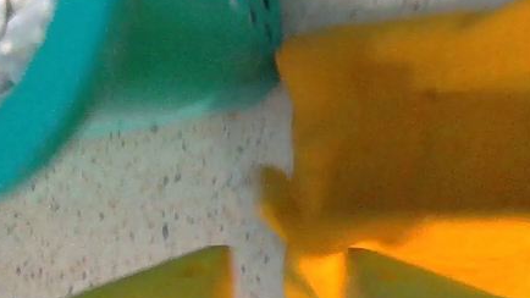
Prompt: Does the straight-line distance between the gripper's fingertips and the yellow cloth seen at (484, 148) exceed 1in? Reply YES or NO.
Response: YES

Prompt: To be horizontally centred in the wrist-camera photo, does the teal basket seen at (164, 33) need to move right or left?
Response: right

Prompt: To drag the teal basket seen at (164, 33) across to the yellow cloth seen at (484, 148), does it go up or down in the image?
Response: down

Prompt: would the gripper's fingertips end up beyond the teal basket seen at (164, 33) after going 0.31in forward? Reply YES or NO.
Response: NO

